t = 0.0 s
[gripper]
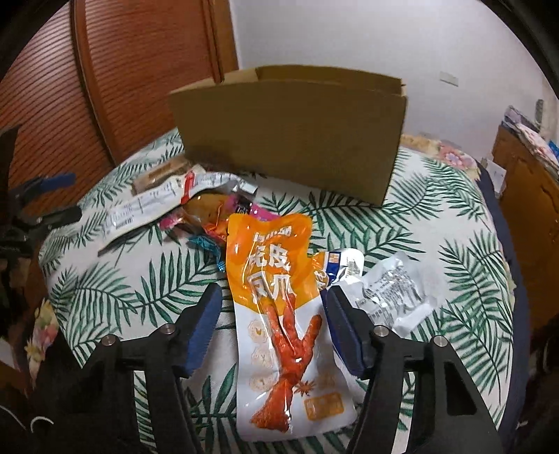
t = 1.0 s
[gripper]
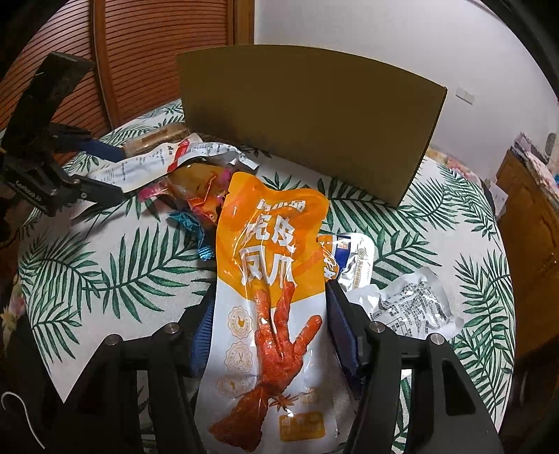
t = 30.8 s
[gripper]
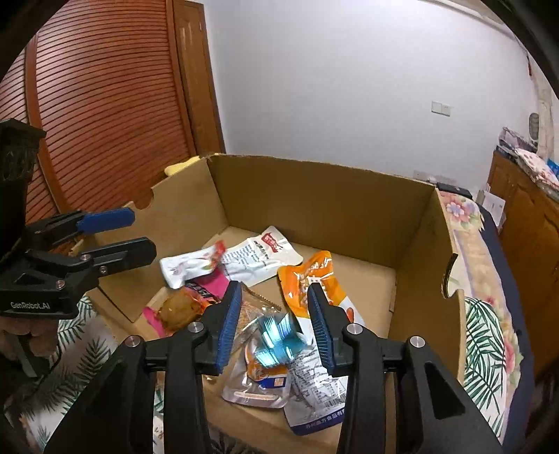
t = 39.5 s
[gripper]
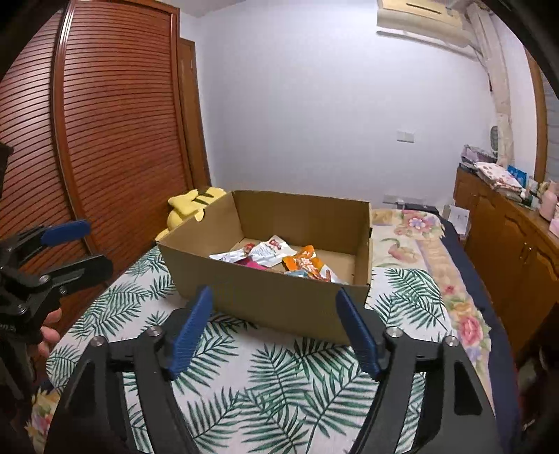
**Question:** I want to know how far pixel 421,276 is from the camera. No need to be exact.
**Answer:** 356 mm

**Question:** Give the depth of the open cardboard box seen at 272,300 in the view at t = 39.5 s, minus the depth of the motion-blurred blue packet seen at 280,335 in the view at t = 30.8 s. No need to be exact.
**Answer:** 99 mm

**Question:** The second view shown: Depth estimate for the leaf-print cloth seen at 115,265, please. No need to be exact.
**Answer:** 133 mm

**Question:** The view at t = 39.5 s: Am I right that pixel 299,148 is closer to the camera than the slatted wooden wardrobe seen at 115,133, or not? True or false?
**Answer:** false

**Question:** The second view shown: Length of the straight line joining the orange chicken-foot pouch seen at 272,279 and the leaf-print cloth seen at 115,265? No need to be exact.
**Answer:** 125 mm

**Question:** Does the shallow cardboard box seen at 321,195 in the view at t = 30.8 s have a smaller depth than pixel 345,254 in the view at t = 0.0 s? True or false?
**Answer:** false

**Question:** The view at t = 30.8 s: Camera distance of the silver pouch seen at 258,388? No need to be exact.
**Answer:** 149 mm

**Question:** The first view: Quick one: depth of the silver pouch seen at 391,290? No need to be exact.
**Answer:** 134 mm

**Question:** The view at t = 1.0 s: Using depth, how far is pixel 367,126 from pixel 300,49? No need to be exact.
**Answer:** 86 mm

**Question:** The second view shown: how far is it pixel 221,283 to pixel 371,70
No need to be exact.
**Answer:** 175 mm

